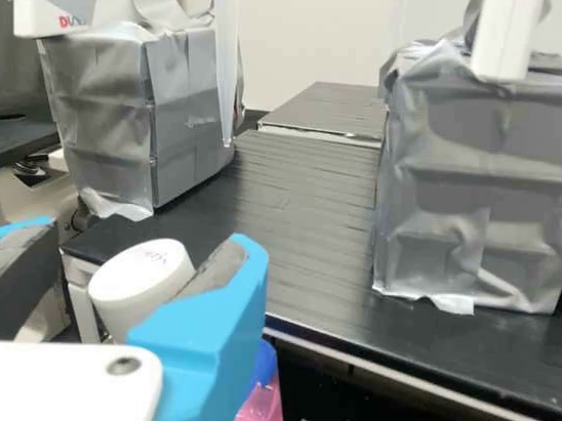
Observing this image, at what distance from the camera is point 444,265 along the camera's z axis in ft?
0.735

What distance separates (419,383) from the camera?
19.7 centimetres

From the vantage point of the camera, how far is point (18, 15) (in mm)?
268

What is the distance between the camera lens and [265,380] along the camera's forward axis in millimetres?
208

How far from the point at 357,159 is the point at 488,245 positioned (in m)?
0.210

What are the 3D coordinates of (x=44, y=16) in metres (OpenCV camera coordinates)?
(-0.145, -0.119, 0.271)

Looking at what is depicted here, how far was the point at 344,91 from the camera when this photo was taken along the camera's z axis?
2.178 ft

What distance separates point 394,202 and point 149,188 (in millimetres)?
167

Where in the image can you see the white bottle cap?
(139, 284)

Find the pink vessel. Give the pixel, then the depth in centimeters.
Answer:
(258,417), 20.4 centimeters

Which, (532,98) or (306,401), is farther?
(306,401)

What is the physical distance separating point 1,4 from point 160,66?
103.1 cm

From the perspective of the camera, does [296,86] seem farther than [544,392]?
Yes

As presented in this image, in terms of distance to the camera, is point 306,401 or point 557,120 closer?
point 557,120

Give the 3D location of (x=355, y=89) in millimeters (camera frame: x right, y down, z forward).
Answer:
(112, -184, 679)

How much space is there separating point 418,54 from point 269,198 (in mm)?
152

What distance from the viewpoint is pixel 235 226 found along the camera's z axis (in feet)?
0.974

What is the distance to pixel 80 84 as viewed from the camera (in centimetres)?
29.1

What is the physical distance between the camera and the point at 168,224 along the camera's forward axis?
0.972ft
